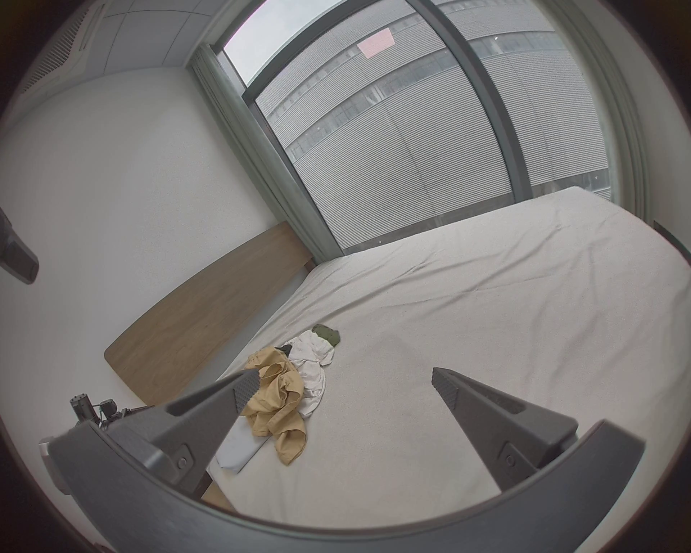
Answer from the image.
Input: Find the depth of pixel (x=334, y=200). Answer in centimetres. Leave out the unit.
Output: 141.8
Input: Would you say pixel (x=261, y=276) is behind pixel (x=263, y=439), depth-wise, from the camera's view? Write 1 for yes and 0 for no.
Output: 1
Input: Find the depth of pixel (x=272, y=309). Answer in centimetres. Leave out the unit.
Output: 126.0
Input: Could you tell me how far apart pixel (x=185, y=358) and pixel (x=287, y=274) really are, in centimetres? Leave out the unit.
Output: 86.4
Input: Which lies at a shorter distance from the camera: pixel (x=287, y=274) or pixel (x=467, y=278)?
Output: pixel (x=467, y=278)
Input: Tell me the distance from the viewpoint to pixel (x=185, y=358). Answer in centimetres. Leave out the unit.
Output: 70.5
Input: What is the Euclidean distance between pixel (x=467, y=278) and pixel (x=261, y=276), in centimetres? Leave out the unit.
Output: 115.9
